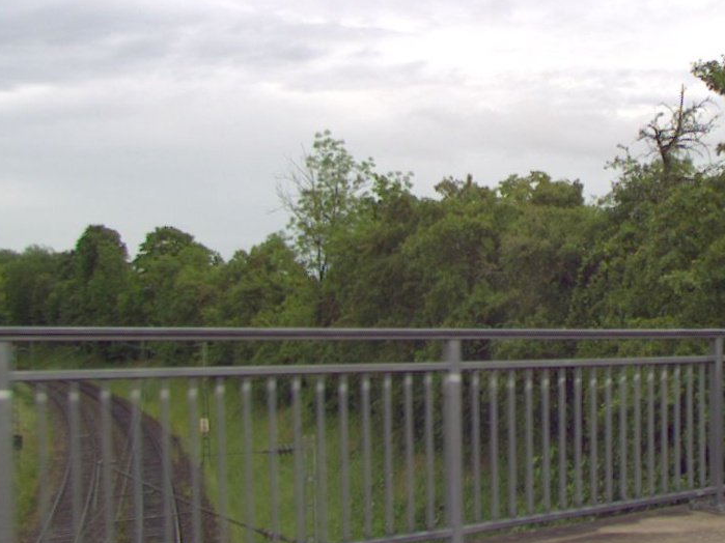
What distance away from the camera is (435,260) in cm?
2947

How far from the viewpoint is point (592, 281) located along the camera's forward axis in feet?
64.0

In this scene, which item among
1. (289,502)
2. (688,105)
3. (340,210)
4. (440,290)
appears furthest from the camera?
(340,210)

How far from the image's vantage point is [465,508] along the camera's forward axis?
28238 mm

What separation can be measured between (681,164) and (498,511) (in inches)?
384

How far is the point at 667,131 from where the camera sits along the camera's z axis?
19574 millimetres

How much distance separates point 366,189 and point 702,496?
37.8 metres

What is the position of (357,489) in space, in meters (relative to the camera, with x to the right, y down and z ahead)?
(-0.11, 7.70, 37.65)

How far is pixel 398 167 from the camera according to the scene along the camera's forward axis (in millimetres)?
52047

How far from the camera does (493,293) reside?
27.9m

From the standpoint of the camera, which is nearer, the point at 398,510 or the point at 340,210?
the point at 398,510

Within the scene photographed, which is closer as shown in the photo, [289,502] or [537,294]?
[537,294]

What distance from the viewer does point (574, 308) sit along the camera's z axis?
22725 millimetres

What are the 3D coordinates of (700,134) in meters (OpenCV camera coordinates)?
(6.48, -2.55, 19.21)

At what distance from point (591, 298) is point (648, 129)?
4161mm

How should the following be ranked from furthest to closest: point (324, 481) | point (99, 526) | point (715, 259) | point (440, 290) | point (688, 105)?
point (99, 526) → point (324, 481) → point (440, 290) → point (688, 105) → point (715, 259)

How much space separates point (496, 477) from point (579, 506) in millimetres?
9995

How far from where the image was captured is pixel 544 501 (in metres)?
24.4

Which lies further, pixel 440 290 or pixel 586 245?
pixel 440 290

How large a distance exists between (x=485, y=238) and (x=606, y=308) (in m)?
7.62

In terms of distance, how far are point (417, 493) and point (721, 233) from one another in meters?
19.3

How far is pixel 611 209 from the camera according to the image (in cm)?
2249

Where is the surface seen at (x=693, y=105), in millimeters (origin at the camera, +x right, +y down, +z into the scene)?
(6444, -3113, 19518)
